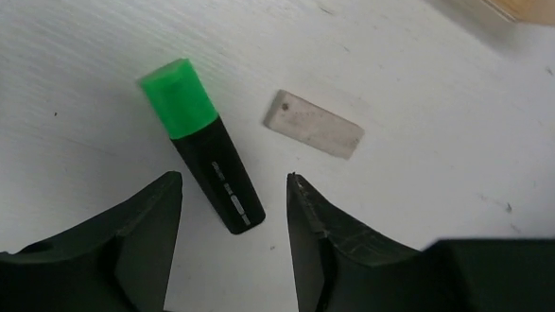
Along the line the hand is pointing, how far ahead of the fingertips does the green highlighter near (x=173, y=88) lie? 45 millimeters
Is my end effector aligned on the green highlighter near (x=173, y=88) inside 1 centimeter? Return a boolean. false
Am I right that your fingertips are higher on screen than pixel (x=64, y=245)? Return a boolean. true
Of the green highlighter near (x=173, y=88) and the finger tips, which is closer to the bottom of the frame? the finger tips
